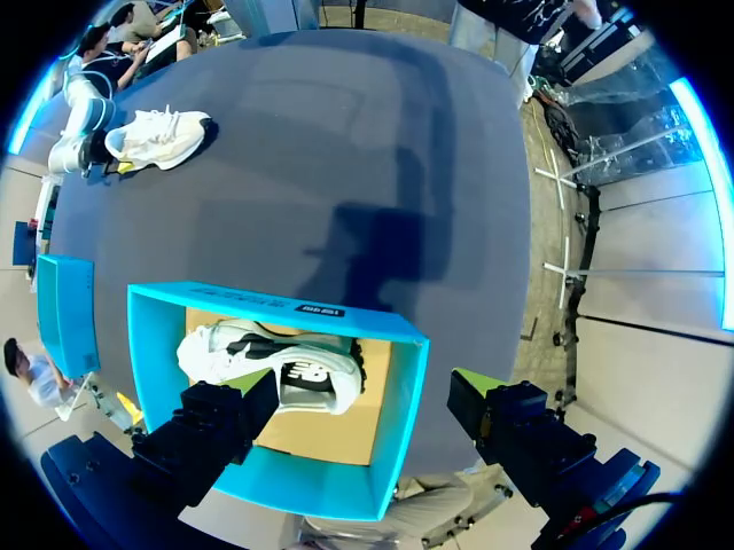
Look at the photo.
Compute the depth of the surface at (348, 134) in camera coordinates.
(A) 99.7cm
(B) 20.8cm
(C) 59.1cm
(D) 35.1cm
(D) 35.1cm

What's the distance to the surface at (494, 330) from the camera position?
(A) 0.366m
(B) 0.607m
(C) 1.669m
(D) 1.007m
(A) 0.366m

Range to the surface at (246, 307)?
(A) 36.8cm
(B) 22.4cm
(B) 22.4cm

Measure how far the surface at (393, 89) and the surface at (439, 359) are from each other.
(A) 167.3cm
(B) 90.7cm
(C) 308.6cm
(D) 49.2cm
(D) 49.2cm

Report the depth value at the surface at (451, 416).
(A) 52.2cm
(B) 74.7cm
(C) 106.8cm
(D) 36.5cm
(D) 36.5cm

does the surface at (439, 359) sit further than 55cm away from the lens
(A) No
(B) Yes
(A) No

